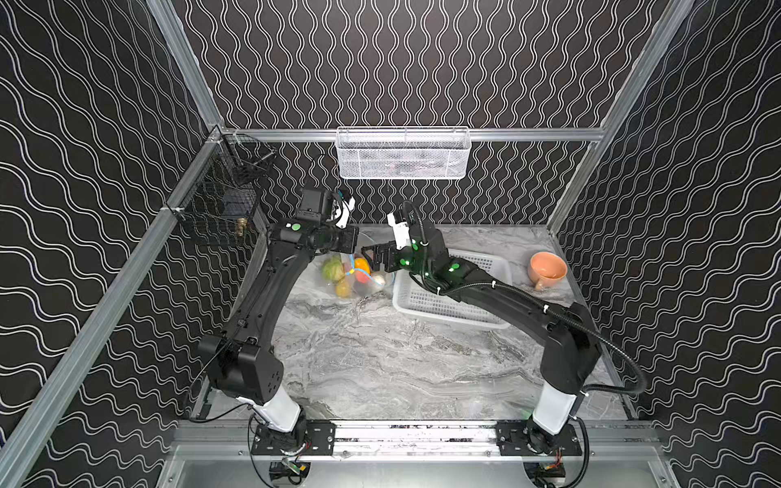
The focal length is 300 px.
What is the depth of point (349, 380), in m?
0.853
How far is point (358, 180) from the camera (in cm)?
111.3
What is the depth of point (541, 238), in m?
1.190
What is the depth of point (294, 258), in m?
0.518
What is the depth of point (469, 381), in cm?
85.5
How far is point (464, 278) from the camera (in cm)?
59.1
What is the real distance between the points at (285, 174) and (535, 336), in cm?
95.9
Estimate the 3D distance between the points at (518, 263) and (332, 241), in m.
0.749
